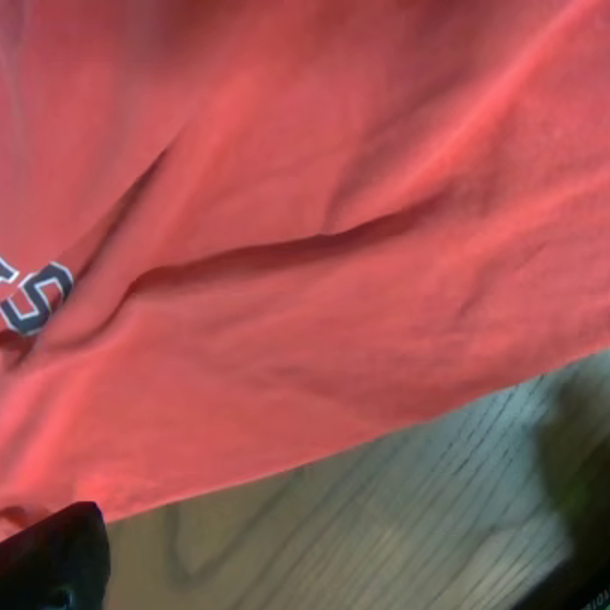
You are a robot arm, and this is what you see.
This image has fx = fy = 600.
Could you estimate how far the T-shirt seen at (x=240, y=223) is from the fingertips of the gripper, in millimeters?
184 mm

